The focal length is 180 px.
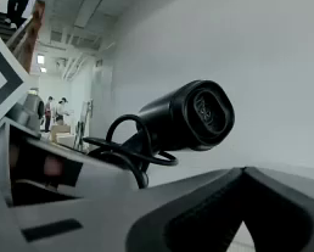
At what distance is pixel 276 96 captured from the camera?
72.2 centimetres

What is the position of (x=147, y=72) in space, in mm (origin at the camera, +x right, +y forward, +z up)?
(-105, 1817, 505)

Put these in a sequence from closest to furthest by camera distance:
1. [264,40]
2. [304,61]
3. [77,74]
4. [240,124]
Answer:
[304,61], [264,40], [240,124], [77,74]

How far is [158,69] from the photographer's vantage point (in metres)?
1.64

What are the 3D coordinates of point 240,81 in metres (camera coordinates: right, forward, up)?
(0.434, 0.900, 0.232)

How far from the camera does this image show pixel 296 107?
0.65 m

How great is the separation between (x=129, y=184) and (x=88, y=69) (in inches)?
169.14

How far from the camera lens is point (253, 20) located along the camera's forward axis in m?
0.79

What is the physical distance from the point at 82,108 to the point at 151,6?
2616 mm

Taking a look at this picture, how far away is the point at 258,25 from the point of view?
2.501ft

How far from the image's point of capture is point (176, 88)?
4.663 ft

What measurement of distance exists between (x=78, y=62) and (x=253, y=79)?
4434mm

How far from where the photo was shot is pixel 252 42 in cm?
80.9

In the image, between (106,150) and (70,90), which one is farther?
(70,90)

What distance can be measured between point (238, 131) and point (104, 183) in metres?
0.91

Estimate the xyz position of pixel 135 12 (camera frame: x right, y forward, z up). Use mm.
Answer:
(-377, 2229, 1412)

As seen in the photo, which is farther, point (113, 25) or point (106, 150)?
point (113, 25)

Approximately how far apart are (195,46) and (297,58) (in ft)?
2.48

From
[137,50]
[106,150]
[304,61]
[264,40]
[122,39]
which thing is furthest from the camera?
[122,39]

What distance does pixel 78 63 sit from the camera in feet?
14.59

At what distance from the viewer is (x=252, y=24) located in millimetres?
795

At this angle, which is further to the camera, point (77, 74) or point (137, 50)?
point (77, 74)

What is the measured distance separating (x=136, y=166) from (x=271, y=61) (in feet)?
2.77
